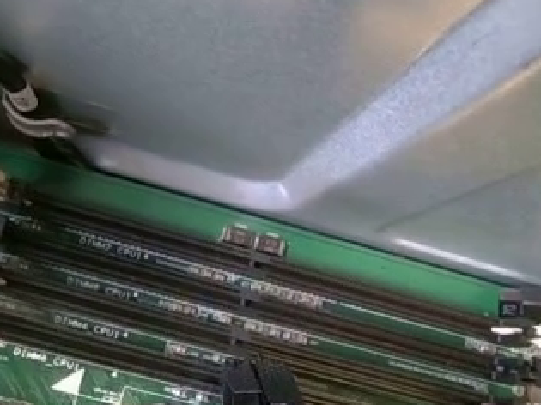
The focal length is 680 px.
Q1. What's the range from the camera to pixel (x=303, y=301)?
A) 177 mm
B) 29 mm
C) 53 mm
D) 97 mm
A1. A) 177 mm

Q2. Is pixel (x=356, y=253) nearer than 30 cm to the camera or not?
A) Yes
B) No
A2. A) Yes

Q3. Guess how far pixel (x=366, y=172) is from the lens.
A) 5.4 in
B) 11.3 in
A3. A) 5.4 in

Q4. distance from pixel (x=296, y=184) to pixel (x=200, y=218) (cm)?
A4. 2.9 cm

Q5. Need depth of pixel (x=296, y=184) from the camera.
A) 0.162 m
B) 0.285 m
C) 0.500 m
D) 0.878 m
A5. A) 0.162 m

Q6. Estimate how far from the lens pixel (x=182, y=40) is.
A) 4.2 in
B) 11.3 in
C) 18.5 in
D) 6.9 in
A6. A) 4.2 in

